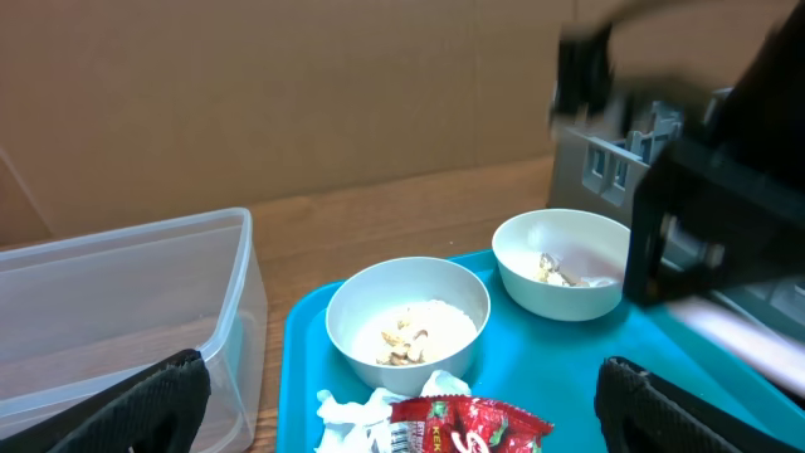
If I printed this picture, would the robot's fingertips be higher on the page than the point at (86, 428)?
Yes.
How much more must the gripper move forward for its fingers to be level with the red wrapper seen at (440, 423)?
6.3 cm from the fingertips.
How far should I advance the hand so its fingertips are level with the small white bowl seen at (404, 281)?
22.8 cm ahead.
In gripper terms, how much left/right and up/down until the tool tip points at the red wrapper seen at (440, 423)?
Translate 1.9 cm to the right and 9.7 cm down.
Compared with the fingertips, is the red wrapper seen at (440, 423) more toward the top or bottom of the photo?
The red wrapper seen at (440, 423) is nearer the bottom of the photo than the fingertips.
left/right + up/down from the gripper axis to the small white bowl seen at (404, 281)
To line the gripper up with the small white bowl seen at (404, 281) in its own frame, it should move 0.1 cm to the right and 12.6 cm down.
